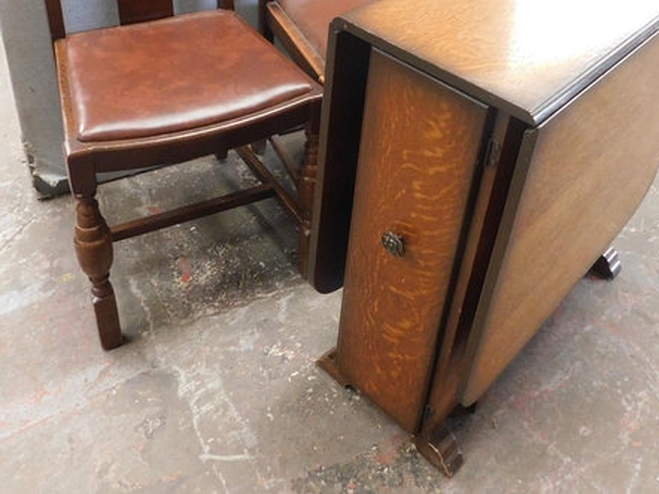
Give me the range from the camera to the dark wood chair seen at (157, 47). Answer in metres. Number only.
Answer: 1.95
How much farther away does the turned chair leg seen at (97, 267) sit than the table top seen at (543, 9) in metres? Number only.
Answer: 0.27
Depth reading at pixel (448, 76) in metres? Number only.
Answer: 1.42
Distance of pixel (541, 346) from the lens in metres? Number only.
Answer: 2.03
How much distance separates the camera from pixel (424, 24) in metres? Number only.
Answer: 1.50
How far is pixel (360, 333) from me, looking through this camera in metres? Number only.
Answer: 1.79
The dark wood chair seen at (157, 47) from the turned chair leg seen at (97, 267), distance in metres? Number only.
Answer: 0.43
